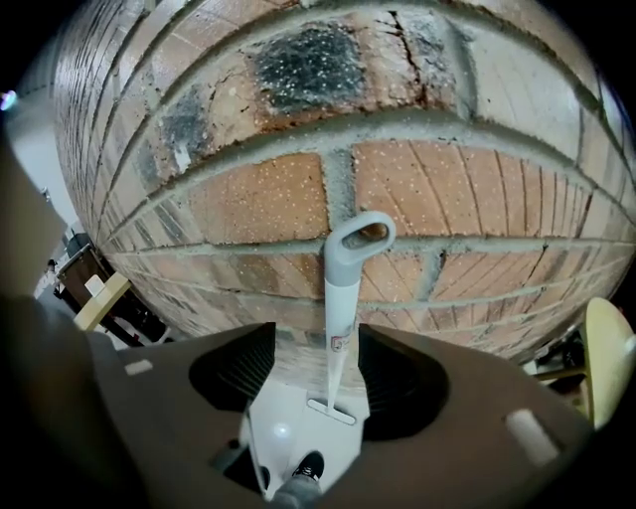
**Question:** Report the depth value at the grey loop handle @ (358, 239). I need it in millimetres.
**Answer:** 88 mm from the camera.

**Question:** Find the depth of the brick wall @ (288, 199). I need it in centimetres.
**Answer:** The brick wall @ (288, 199) sits about 7.8 cm away.

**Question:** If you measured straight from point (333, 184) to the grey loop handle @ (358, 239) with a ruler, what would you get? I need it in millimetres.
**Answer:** Estimated: 36 mm.

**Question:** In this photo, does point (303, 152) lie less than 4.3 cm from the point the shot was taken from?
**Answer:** No

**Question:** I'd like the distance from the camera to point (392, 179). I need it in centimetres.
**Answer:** The depth is 6.1 cm.

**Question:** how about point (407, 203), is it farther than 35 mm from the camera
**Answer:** Yes

